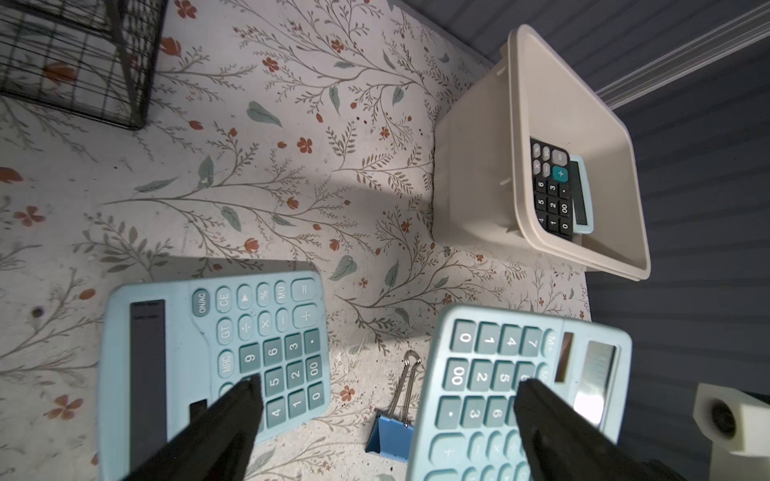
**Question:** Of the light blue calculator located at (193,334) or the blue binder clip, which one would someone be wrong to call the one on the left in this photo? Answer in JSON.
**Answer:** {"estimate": "the blue binder clip"}

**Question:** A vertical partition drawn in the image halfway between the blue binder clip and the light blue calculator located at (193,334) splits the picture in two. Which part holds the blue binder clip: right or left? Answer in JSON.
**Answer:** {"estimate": "right"}

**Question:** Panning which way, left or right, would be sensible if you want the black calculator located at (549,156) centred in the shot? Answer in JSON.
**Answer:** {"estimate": "right"}

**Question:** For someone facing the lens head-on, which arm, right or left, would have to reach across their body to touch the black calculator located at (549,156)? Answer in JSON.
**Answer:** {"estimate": "right"}

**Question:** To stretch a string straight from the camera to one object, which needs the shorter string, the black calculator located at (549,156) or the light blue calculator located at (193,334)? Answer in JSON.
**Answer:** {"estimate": "the light blue calculator"}

